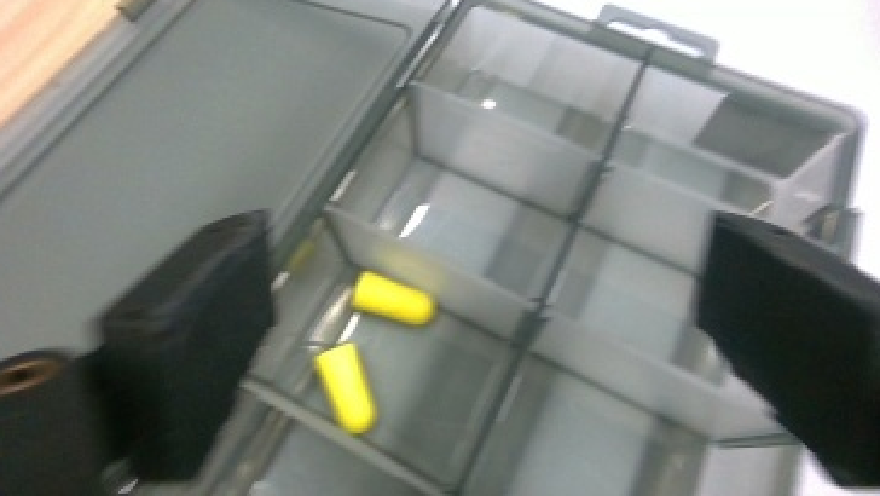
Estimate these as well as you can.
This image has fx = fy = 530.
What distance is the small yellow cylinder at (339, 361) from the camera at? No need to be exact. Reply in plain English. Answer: The camera is separated from the small yellow cylinder at (339, 361) by 16 centimetres.
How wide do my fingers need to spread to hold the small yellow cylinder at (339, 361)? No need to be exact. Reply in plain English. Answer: To grasp the small yellow cylinder at (339, 361), the gripper must open about 1 centimetre.
